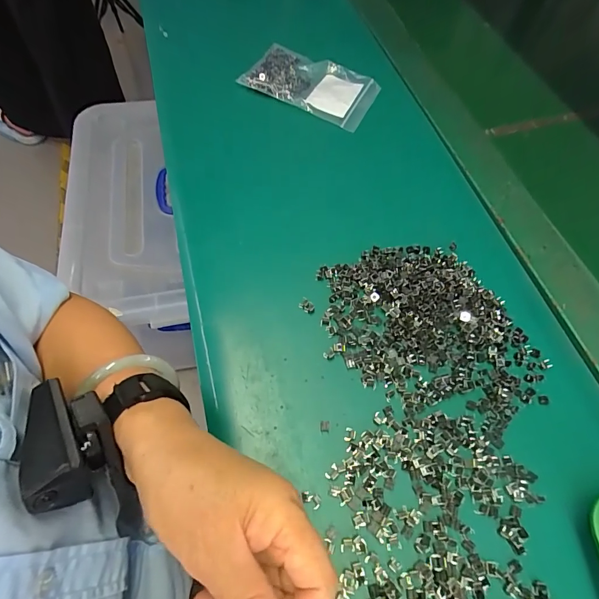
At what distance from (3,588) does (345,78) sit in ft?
1.751

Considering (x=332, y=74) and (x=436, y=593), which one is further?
(x=332, y=74)

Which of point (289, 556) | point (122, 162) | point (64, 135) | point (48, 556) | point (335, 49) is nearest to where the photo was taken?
point (289, 556)

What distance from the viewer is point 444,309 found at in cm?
31.7

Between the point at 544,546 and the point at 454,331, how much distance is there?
15.4 cm

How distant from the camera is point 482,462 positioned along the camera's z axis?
261mm

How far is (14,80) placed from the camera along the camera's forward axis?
1253mm

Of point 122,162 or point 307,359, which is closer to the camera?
point 307,359

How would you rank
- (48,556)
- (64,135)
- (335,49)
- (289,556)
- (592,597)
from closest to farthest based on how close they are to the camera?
1. (289,556)
2. (48,556)
3. (592,597)
4. (335,49)
5. (64,135)

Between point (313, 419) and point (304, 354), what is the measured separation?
0.051 m

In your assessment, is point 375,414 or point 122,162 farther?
point 122,162

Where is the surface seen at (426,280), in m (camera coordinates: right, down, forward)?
(0.110, -0.016, 0.327)

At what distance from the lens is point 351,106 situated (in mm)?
451

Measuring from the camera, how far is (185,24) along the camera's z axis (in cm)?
70.3

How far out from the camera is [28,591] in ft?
0.599

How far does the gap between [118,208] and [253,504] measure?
2.864 feet

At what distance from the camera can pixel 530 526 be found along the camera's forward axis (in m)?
0.243

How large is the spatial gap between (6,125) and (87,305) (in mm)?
1671

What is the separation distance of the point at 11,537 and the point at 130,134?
102.0 cm

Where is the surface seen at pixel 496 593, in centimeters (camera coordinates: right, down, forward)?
(12.0, 17.9, 22.5)

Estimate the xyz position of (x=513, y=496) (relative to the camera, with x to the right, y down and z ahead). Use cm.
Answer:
(14.4, 13.3, 25.1)

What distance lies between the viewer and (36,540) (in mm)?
189

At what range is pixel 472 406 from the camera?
28.3cm
